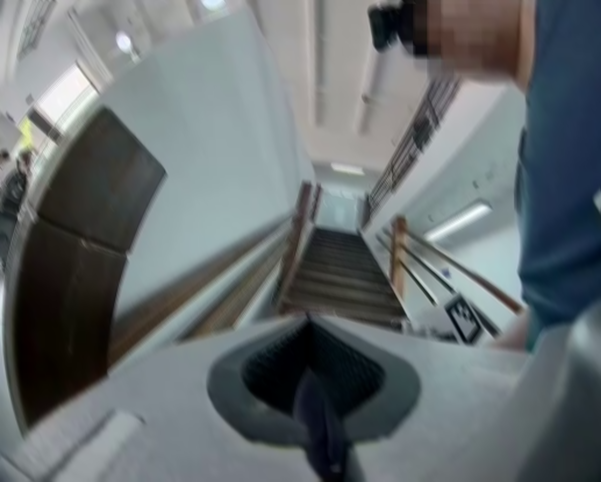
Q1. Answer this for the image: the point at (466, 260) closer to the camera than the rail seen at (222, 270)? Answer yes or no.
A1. no

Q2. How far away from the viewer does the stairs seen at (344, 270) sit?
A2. 2.28 m

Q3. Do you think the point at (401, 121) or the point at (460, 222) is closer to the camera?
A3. the point at (460, 222)

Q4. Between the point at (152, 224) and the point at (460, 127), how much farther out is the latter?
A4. 0.56 m

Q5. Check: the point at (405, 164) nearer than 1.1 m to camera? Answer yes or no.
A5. no

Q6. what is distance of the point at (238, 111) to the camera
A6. 0.60 m

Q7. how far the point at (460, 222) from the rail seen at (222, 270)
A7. 2.83 m

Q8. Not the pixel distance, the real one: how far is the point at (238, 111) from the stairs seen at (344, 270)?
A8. 2.10 m

